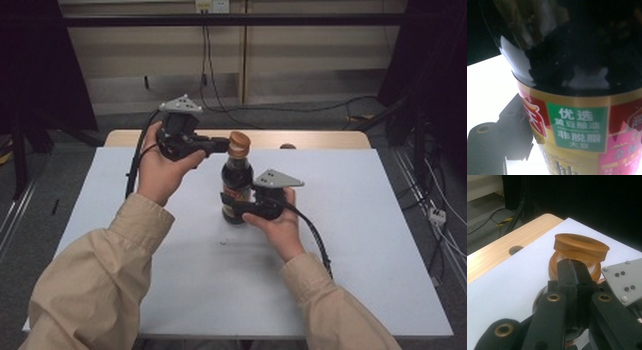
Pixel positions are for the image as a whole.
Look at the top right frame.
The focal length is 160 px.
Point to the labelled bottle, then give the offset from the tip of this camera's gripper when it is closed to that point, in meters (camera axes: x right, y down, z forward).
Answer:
(589, 55), offset (-0.015, -0.013, -0.081)

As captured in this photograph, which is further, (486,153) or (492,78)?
(492,78)

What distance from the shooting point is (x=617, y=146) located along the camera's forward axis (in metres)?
0.04

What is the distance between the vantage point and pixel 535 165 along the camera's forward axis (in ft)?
0.55

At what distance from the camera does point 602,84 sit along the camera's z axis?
33 millimetres

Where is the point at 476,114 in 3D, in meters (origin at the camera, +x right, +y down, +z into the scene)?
(-0.115, 0.041, 0.250)

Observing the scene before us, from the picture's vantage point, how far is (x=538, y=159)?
6.78 inches

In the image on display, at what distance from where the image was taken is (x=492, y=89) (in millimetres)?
306

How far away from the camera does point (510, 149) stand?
72mm

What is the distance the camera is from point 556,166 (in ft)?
0.18

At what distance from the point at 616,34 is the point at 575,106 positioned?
0.02 meters

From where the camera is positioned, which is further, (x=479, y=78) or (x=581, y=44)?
(x=479, y=78)

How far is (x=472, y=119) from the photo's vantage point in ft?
0.80

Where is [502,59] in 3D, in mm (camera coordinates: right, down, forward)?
(-132, -72, 423)

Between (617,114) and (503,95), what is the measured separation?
0.879ft

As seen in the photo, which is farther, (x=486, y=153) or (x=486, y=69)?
(x=486, y=69)
